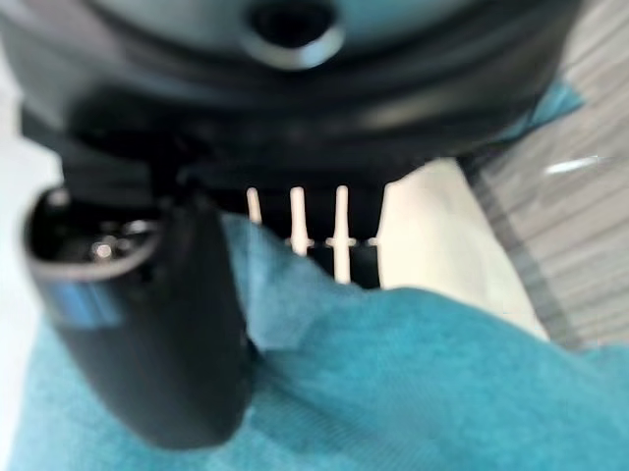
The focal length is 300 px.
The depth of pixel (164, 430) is 3 inches.
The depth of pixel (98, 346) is 3 inches.
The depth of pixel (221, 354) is 3 inches.
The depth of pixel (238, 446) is 4 inches.
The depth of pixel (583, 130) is 27 inches.
